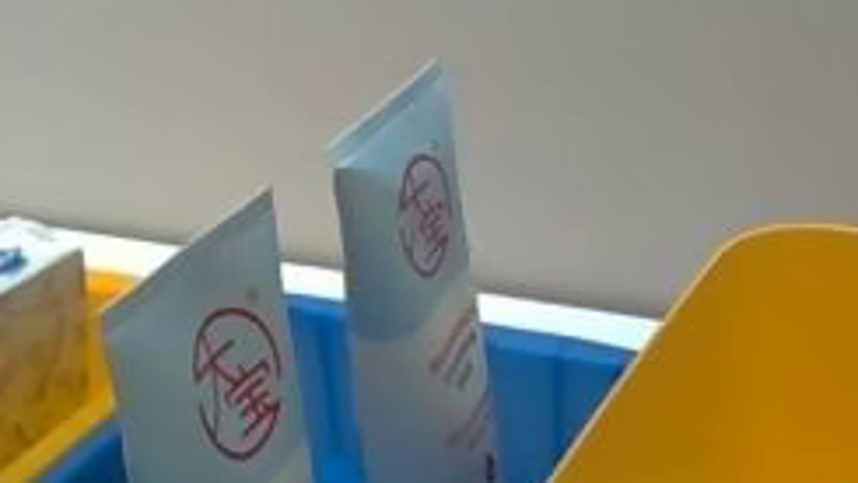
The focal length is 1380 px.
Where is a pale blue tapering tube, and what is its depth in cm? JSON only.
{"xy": [414, 316], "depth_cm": 40.9}
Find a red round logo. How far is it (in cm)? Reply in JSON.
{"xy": [239, 379], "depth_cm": 33.0}
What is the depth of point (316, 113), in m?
0.65
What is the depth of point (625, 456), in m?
0.39
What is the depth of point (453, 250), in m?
0.42
